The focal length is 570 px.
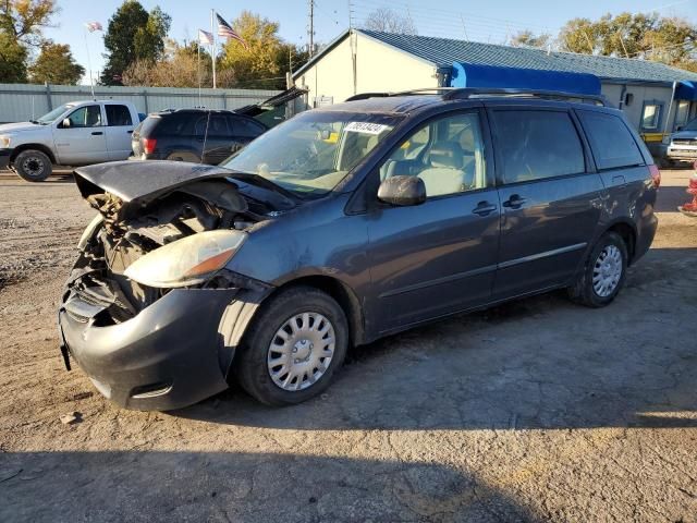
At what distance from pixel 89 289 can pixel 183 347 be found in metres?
0.90

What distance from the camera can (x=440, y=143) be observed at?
407cm

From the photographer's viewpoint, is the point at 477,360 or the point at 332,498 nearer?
the point at 332,498

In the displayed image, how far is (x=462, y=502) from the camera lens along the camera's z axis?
265cm

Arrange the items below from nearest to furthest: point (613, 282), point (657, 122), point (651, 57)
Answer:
point (613, 282)
point (657, 122)
point (651, 57)

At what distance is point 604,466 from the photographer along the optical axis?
9.64ft

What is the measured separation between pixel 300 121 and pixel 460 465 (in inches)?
115

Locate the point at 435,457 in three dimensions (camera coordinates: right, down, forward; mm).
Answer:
(452, 1021, 2986)

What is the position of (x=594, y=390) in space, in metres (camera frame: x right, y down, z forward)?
(1.60, 0.84, 3.73)

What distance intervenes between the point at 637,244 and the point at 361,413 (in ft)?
11.8

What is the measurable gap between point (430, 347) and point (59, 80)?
149 feet

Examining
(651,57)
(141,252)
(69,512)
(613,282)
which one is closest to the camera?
(69,512)

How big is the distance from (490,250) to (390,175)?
1002mm

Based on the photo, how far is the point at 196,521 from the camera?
8.16 ft

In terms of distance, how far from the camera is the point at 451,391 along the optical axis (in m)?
3.67

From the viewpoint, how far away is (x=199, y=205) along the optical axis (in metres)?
3.30

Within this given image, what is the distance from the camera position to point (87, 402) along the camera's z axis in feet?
11.3

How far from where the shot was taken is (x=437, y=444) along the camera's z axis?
3102mm

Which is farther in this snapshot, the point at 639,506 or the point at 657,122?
the point at 657,122

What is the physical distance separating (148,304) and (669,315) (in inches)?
177

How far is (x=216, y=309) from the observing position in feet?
9.89

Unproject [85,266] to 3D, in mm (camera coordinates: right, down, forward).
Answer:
(-1752, 33, 3811)

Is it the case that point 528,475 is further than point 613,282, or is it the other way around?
point 613,282
